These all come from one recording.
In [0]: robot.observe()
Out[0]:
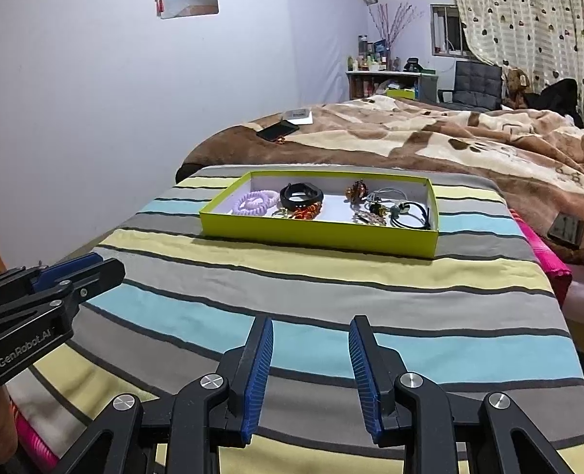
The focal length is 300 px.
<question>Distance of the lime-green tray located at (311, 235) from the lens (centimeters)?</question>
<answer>about 31.7 centimetres</answer>
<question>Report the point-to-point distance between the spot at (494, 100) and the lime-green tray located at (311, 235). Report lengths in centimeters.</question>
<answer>about 246.5 centimetres</answer>
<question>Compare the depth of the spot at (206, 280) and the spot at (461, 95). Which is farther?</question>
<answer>the spot at (461, 95)</answer>
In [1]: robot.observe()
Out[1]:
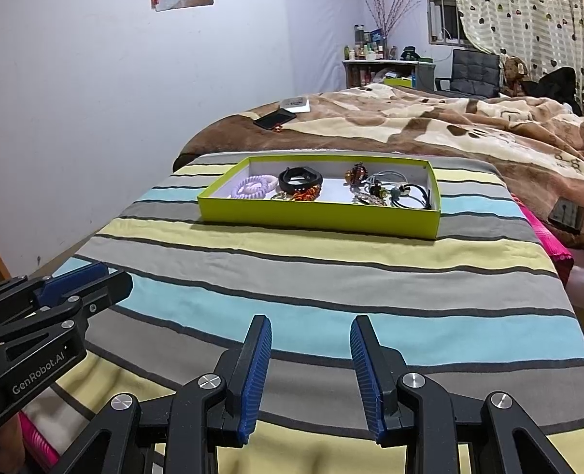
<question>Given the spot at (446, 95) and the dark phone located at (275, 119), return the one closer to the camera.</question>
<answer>the dark phone located at (275, 119)</answer>
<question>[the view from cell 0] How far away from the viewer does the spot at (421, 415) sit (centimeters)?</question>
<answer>about 6.0 centimetres</answer>
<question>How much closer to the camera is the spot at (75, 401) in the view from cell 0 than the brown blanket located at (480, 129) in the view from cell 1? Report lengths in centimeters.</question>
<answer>65.8 centimetres</answer>
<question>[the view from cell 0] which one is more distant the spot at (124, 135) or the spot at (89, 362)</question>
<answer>the spot at (124, 135)</answer>
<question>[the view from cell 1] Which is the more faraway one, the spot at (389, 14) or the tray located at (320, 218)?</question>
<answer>the spot at (389, 14)</answer>
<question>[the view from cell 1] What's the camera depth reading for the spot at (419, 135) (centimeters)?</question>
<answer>about 80.5 centimetres</answer>
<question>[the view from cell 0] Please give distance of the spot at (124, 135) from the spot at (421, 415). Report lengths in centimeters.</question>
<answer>about 169.4 centimetres</answer>
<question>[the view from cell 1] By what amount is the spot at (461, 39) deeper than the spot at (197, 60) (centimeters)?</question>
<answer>about 42.5 centimetres</answer>
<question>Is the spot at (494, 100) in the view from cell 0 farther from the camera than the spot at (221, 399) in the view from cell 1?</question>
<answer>yes</answer>
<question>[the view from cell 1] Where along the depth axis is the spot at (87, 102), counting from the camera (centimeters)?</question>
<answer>about 112.5 centimetres</answer>
